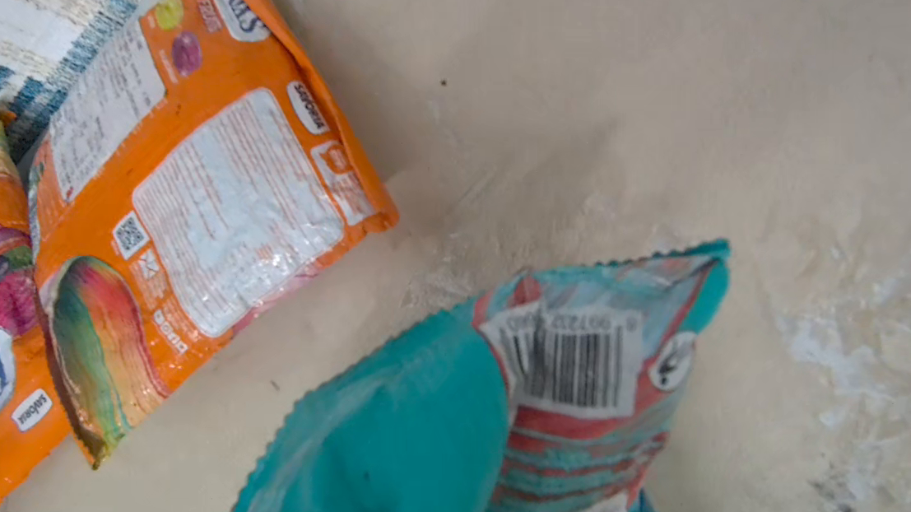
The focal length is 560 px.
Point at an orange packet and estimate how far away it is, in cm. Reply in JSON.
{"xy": [205, 185], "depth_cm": 18.6}
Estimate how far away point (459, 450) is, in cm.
7.8
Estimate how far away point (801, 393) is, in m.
0.147
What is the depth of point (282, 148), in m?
0.181
